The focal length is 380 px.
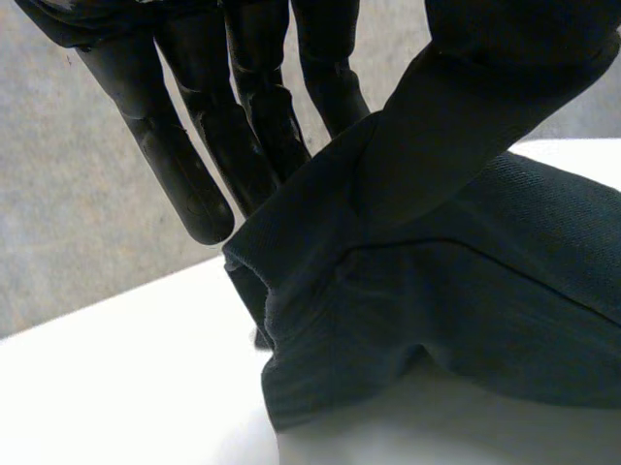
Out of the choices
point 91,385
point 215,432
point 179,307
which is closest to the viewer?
point 215,432

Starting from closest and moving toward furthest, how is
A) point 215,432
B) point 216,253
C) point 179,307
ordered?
point 215,432, point 179,307, point 216,253

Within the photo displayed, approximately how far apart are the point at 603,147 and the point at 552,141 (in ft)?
0.363

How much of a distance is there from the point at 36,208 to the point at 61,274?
0.115m

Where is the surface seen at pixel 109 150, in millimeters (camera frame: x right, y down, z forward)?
(-330, -139, 617)

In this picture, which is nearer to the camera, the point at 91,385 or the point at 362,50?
the point at 91,385

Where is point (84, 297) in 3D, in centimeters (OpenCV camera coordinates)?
(-39.0, 10.7, 65.2)

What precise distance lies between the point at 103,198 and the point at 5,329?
268mm

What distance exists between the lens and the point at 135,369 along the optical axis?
1.394 ft

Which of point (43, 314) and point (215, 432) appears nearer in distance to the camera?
point (215, 432)

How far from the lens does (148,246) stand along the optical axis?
671 millimetres

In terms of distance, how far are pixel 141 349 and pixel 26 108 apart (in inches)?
16.15

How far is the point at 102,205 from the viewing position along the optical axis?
2.071 ft

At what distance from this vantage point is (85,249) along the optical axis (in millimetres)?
636

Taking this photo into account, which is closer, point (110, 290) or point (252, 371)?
point (252, 371)

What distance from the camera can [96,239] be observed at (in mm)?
639

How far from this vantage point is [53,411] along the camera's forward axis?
0.394 meters

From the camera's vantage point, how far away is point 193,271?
673 mm

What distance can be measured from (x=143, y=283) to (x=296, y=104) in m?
0.431

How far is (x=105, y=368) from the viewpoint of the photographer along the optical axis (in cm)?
44.6

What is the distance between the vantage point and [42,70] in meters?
0.563

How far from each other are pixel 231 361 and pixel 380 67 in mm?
633

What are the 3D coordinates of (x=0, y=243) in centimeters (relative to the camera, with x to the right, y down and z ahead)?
(-48.8, 1.2, 59.2)
